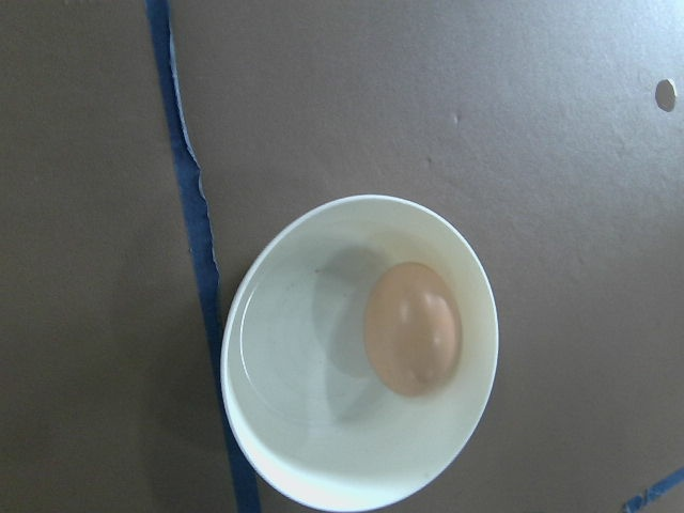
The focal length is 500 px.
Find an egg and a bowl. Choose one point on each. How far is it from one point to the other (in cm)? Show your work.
Egg: pixel (412, 323), depth ≈ 21.0 cm
Bowl: pixel (343, 444), depth ≈ 21.9 cm
Difference in the image plane ≈ 6.2 cm
Depth difference = 21.9 - 21.0 = 0.9 cm
Distance = √(difference in the image plane² + depth difference²) = √(6.2² + 0.9²) = 6.3 cm
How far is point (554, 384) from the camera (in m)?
0.296
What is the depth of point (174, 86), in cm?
19.8
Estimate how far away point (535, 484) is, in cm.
29.2
